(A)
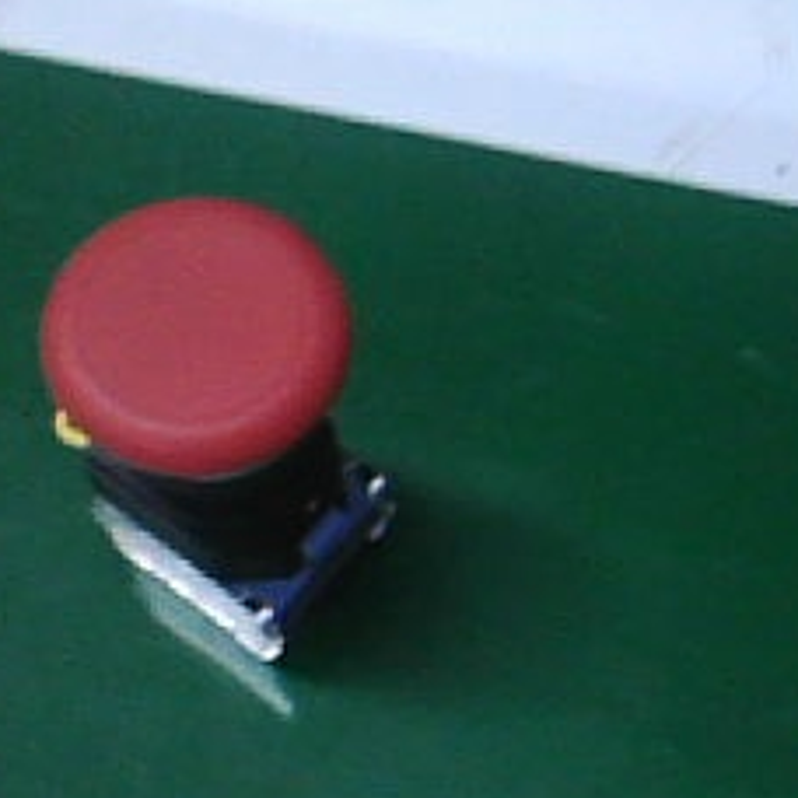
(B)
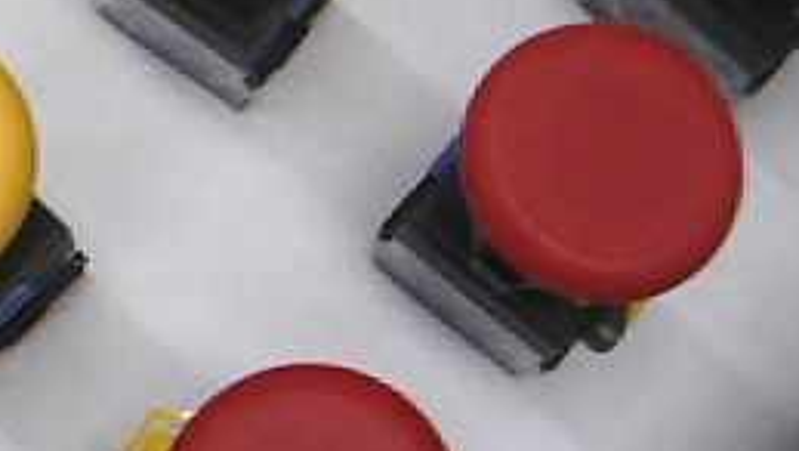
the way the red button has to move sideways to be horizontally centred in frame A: right.
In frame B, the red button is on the right.
